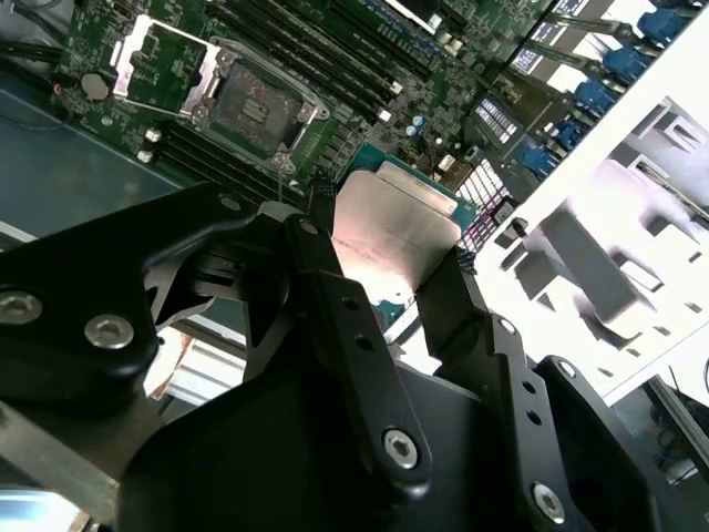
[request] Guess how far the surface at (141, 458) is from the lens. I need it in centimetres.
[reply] approx. 5.5 cm
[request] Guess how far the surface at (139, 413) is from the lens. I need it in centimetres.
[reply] approx. 6.4 cm
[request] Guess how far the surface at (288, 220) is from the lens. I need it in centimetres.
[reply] approx. 11.2 cm
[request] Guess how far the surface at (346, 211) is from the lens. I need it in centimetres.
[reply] approx. 14.2 cm
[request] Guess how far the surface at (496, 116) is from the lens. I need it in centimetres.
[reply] approx. 29.4 cm
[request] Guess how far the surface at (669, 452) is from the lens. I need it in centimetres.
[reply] approx. 197.5 cm
